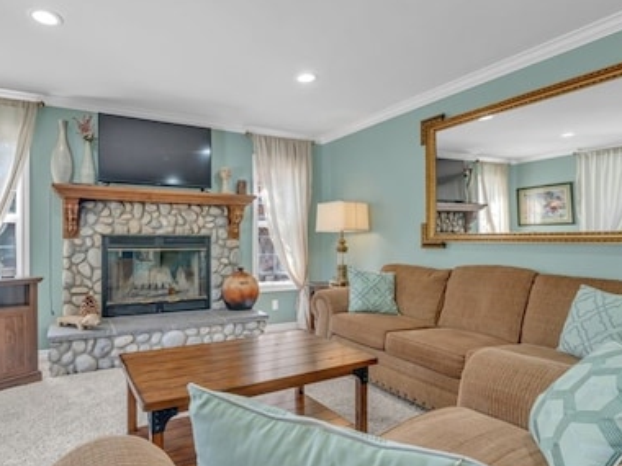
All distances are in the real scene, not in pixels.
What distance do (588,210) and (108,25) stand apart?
3.22 metres

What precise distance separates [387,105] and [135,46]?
2.42m

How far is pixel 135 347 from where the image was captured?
3168 millimetres

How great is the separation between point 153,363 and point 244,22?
2.04 meters

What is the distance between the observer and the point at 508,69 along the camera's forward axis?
10.4ft

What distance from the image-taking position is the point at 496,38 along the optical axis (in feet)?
9.18

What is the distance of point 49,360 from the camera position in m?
2.78

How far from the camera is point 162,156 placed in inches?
151

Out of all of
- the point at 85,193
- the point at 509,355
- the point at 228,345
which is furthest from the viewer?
the point at 85,193

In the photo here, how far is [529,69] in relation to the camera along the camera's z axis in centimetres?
308

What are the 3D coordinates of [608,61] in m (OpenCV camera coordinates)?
(1.75, -1.03, 2.72)

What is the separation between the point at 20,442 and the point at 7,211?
213 cm

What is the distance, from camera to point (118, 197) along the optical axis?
11.4 ft

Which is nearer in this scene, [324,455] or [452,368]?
[324,455]

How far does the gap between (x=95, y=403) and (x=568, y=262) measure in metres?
3.33

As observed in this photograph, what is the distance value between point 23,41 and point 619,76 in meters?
3.70

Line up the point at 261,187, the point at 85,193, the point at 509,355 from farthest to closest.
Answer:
1. the point at 261,187
2. the point at 85,193
3. the point at 509,355

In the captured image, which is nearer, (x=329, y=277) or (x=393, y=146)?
(x=393, y=146)

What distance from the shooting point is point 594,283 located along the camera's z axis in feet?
8.63

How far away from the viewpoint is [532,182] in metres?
3.09

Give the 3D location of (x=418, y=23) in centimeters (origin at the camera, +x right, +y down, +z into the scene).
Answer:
(61, -126, 253)

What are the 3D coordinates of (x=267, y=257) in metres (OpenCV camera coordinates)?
(-0.59, 0.31, 4.72)

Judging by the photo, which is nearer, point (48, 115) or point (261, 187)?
point (48, 115)
